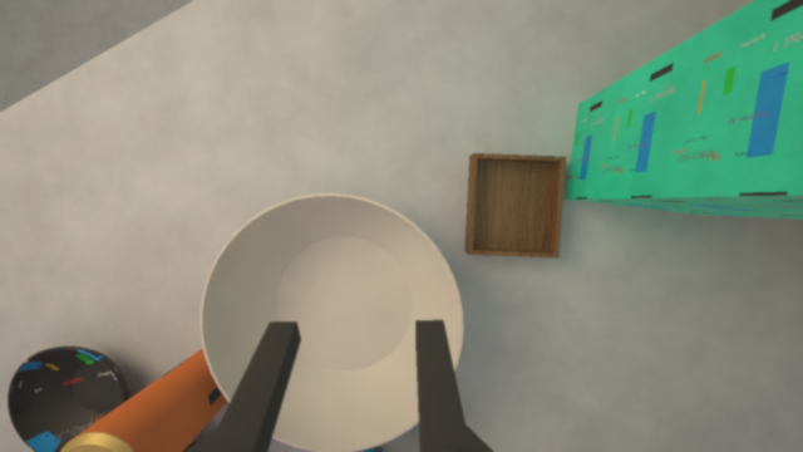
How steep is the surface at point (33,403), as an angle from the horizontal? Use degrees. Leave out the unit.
55

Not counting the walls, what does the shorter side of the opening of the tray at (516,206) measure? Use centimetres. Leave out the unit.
7.0

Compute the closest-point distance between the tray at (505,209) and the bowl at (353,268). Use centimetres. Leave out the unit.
3.1

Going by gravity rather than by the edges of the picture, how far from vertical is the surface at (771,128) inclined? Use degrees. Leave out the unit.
0

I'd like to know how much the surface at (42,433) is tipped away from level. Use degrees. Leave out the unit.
61

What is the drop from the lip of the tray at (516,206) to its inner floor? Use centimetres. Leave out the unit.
1.5

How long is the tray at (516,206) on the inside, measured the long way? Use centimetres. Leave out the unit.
7.8

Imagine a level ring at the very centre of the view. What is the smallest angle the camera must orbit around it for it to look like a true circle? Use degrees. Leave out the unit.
4

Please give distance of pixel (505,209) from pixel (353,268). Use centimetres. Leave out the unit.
14.6

